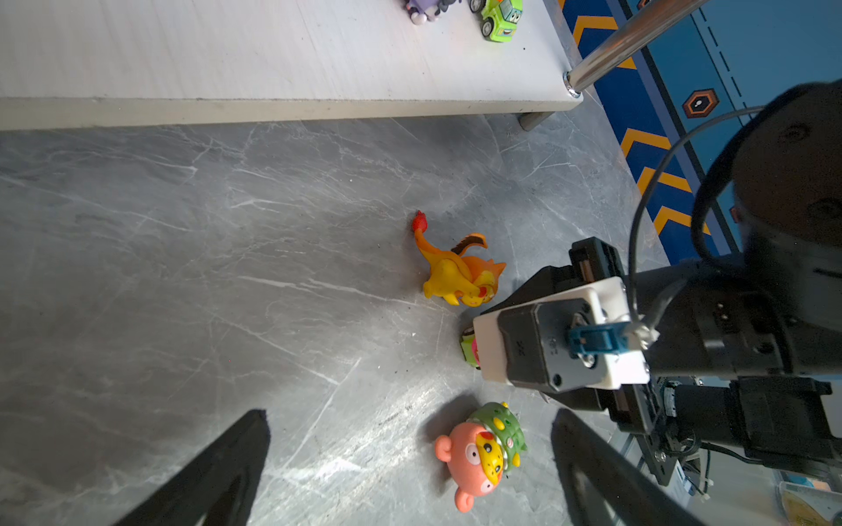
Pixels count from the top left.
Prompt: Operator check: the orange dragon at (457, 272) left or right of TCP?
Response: right

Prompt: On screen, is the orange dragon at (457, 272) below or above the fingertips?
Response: above

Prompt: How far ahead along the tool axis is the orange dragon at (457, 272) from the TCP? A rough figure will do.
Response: 5 inches

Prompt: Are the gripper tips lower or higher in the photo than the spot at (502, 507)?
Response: higher

